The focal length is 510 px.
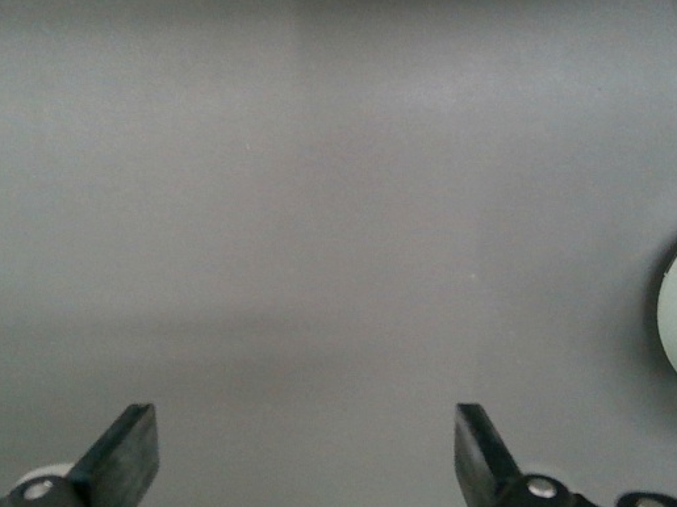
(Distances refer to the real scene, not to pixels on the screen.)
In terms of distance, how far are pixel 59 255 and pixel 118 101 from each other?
0.208 meters

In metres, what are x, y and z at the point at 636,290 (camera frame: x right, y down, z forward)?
(0.351, 0.044, 0.601)

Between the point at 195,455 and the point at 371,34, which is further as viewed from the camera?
the point at 195,455

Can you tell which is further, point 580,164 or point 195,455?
point 195,455

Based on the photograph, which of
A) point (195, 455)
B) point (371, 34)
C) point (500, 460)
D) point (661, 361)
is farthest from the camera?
point (195, 455)

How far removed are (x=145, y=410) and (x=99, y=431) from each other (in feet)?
2.008

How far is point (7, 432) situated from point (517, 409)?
0.673 metres

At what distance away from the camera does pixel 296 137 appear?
59.2 centimetres

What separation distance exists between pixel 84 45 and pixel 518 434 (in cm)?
70.8

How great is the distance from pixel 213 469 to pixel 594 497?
0.488m

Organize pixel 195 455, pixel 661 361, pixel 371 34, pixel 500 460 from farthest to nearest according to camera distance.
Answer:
1. pixel 195 455
2. pixel 661 361
3. pixel 371 34
4. pixel 500 460

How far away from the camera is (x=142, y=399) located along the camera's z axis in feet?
2.165

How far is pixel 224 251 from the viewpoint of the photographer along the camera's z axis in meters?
0.620

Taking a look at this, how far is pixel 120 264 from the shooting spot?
631mm

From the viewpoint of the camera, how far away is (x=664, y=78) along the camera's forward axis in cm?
55.9

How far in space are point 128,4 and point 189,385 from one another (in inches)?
18.47

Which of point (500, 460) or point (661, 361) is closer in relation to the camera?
point (500, 460)

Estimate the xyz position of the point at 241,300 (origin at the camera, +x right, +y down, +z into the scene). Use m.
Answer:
(-0.120, 0.057, 0.629)

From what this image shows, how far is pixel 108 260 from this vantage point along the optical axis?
63.1 centimetres

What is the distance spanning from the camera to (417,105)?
22.79 inches

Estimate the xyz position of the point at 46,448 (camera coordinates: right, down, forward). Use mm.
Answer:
(-395, 264, 680)

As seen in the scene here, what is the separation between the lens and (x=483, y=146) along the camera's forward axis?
22.94 inches

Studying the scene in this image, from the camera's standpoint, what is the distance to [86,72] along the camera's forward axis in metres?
0.593
